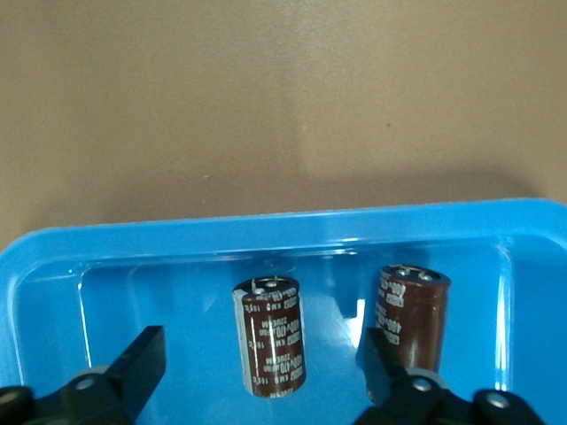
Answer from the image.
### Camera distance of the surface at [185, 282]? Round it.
Roughly 17 cm

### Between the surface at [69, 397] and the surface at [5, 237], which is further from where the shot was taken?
The surface at [5, 237]

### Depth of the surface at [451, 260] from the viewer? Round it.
Roughly 17 cm

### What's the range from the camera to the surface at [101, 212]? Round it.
Roughly 17 cm

